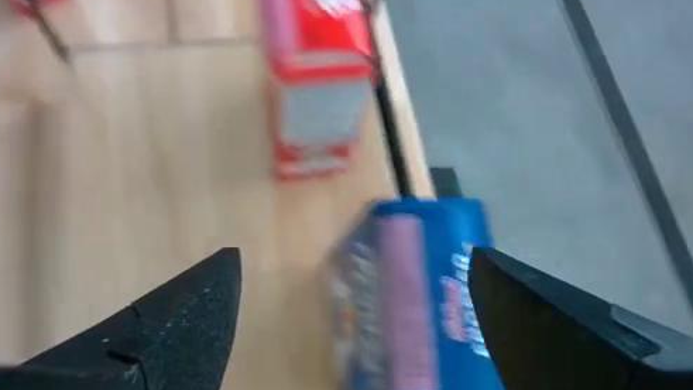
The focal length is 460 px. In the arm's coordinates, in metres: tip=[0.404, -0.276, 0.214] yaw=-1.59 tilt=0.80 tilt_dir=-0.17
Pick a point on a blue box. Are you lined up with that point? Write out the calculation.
Blue box: pixel (411, 315)
Going straight down, the gripper lands at: (300, 344)
Gap right in the picture ≈ 0.022 m
Gap up in the picture ≈ -0.005 m (as if seen from straight overhead; perspective puts the point's pixel above the landing spot)
Picture right, in the arm's axes = (cos(yaw), sin(yaw)) = (cos(-1.59), sin(-1.59)) = (-0.019, -1.000)
Picture up, in the arm's axes = (-sin(yaw), cos(yaw)) = (1.000, -0.019)
Move = gap right × picture right + gap up × picture up = 0.022 × (-0.019, -1.000) + (-0.005) × (1.000, -0.019) = (-0.005, -0.022) m
Goal = tip + move = (0.404, -0.276) + (-0.005, -0.022) = (0.399, -0.298) m
Length of the move = √((-0.005)² + (-0.022)²) = 0.023 m
Lined up (within 0.02 m)? 0.023 ≥ 0.02, so no
